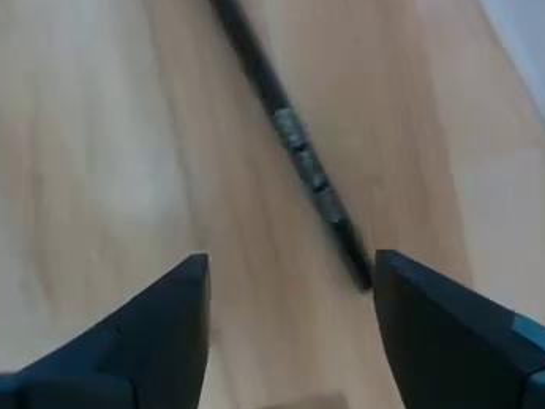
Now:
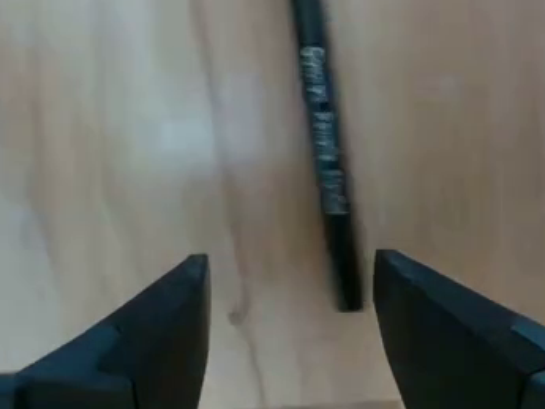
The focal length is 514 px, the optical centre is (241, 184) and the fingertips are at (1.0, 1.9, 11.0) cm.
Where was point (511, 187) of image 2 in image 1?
[409, 219]
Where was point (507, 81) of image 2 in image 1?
[398, 141]
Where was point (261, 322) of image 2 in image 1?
[229, 338]
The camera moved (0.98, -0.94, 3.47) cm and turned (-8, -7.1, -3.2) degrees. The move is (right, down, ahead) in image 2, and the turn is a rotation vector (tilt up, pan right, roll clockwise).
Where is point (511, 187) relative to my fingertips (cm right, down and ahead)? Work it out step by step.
In image 1: (409, 219)
Lens distortion: small
Corrected for the turn = (409, 219) rotated by (8, 7.1, 3.2) degrees = (482, 159)
Disparity in x = 482 - 511 = -29 px
Pixels from centre = 482 - 241 = 241 px
Depth = (focal length * move right - pixels from centre * move ahead) / disparity = (514 * 0.98 - 241 * 3.47) / (-29) = (503.72 - 836.27) / (-29) = -332.55 / (-29) = 11.5 cm
Right of the camera = (x - centre x) * depth / focal length = (511 - 241) * 11.5 / 514 = 6.0 cm
Down from the camera = (y - centre y) * depth / focal length = (187 - 184) * 11.5 / 514 = 0.1 cm
From the fingertips = (right, down, depth) - fingertips = (6.0, 0.1, 11.5) - (1.0, 1.9, 11.0) = (5.0, -1.8, 0.5) cm
Between the fingers? no
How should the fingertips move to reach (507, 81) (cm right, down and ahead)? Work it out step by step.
In image 1: (398, 141)
Lens distortion: small, but the parallax is too slight for a reliable depth
Estimated depth ≈ 11.6 cm
Right of the camera = (x - centre x) * depth / focal length = (507 - 241) * 11.6 / 514 = 6.0 cm
Down from the camera = (y - centre y) * depth / focal length = (81 - 184) * 11.6 / 514 = -2.3 cm
From the fingertips = (right, down, depth) - fingertips = (6.0, -2.3, 11.6) - (1.0, 1.9, 11.0) = (5.0, -4.2, 0.6) cm
Between the fingers? no
